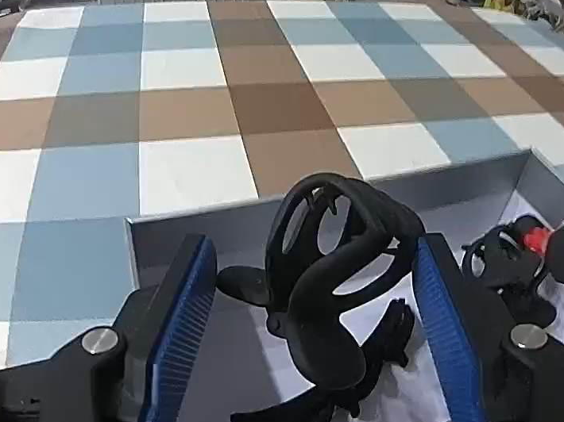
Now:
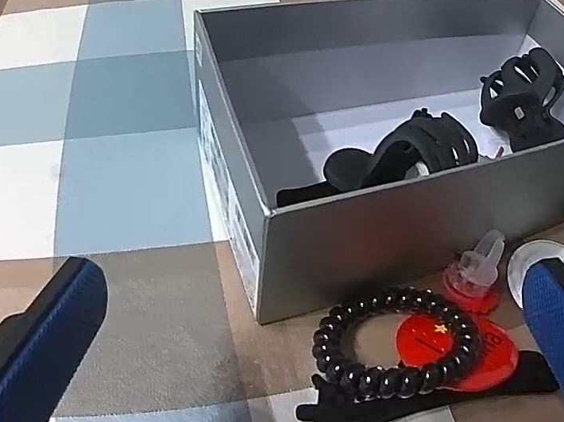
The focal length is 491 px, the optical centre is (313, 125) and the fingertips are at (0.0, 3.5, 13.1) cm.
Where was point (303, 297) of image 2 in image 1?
out of view
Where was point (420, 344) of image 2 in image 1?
out of view
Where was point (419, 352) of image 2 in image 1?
out of view
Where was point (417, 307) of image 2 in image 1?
out of view
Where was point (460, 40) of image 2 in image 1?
[437, 210]
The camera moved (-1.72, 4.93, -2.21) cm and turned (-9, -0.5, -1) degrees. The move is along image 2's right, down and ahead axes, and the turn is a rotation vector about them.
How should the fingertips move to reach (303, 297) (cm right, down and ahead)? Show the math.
Same point in image 1: out of view, so can't triangulate
Depth ≈ 15.4 cm
Right of the camera ≈ -0.3 cm
Down from the camera ≈ 5.7 cm
Offset = (right, down, depth) − fingertips = (-0.3, 5.7, 15.4) − (0.0, 3.5, 13.1) = (-0.3, 2.2, 2.3) cm
Is that point where the fingertips would close? no
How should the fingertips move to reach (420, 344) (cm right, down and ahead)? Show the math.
Same point in image 1: out of view, so can't triangulate
Depth ≈ 14.8 cm
Right of the camera ≈ 3.5 cm
Down from the camera ≈ 7.2 cm
Offset = (right, down, depth) − fingertips = (3.5, 7.2, 14.8) − (0.0, 3.5, 13.1) = (3.5, 3.7, 1.7) cm
Is that point where the fingertips would close? no
